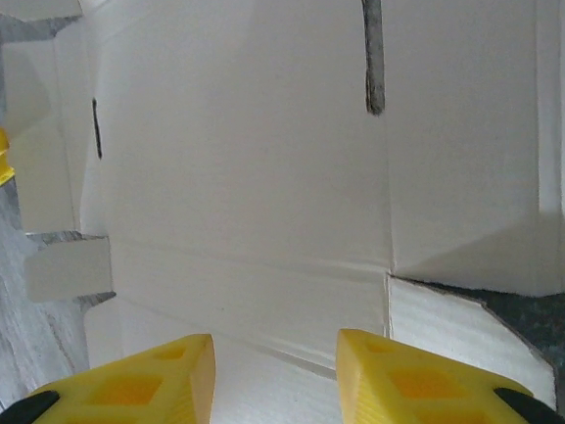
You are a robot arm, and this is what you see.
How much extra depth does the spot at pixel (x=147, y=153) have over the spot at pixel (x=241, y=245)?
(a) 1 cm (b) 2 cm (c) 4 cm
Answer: (c) 4 cm
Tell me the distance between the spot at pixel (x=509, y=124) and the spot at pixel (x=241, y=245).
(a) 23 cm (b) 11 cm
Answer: (b) 11 cm
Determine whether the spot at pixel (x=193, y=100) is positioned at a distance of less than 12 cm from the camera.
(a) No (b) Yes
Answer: (a) No
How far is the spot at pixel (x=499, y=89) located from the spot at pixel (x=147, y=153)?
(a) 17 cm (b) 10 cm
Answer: (a) 17 cm
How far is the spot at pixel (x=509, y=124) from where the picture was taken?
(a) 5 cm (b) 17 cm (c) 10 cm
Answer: (c) 10 cm
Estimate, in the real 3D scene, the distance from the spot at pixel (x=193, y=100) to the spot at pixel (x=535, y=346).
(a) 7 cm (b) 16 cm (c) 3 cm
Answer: (b) 16 cm
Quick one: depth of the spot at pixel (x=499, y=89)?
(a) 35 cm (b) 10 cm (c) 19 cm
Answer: (b) 10 cm
